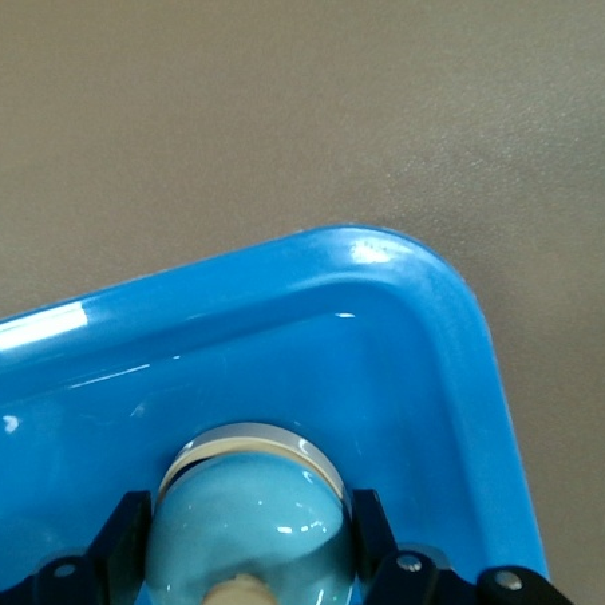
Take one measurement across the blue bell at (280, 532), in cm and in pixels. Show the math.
True size ~ 5.2 cm
Edge pixels: (150, 532), (351, 532)
Apparent size = 351 - 150 = 201 px
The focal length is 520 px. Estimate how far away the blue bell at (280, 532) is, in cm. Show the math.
Depth = focal length * true size / apparent size = 520 * 5.2 / 201 = 13.5 cm
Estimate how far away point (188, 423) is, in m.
0.16
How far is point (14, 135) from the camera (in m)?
0.16
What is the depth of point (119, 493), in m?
0.16
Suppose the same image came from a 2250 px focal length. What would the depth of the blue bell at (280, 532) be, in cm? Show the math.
Depth = focal length * true size / apparent size = 2250 * 5.2 / 201 = 58.2 cm
